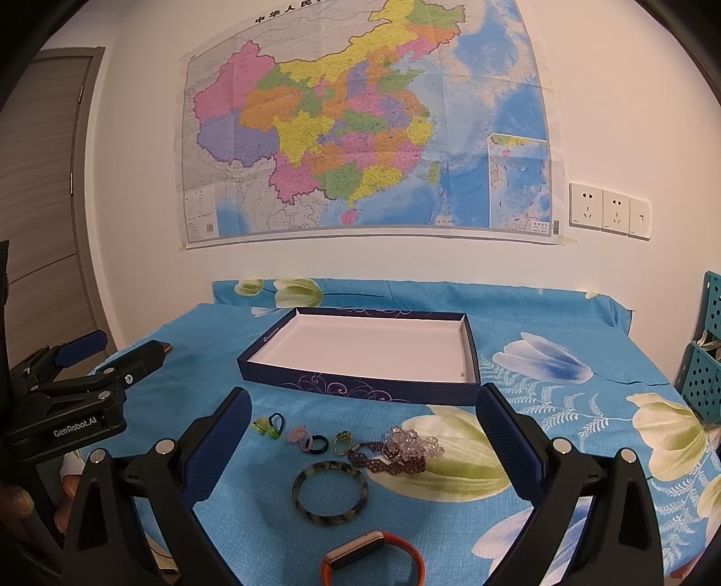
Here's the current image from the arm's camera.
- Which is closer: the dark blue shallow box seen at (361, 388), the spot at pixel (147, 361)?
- The spot at pixel (147, 361).
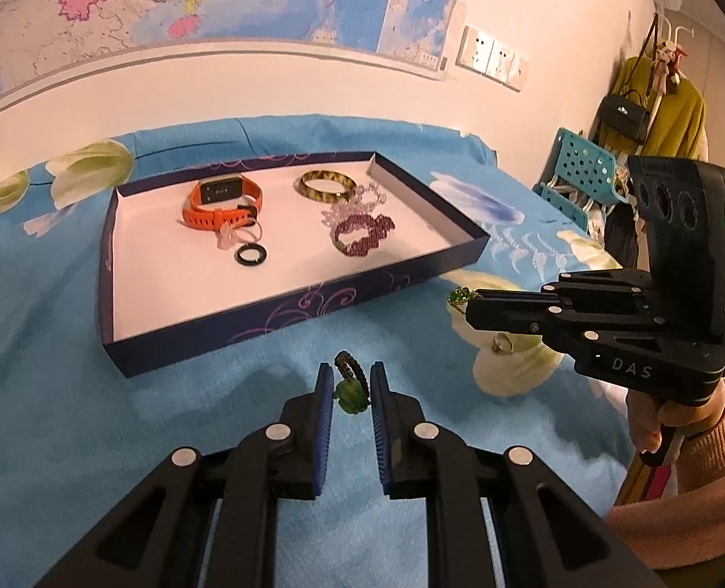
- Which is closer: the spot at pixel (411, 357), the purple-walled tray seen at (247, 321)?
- The purple-walled tray seen at (247, 321).
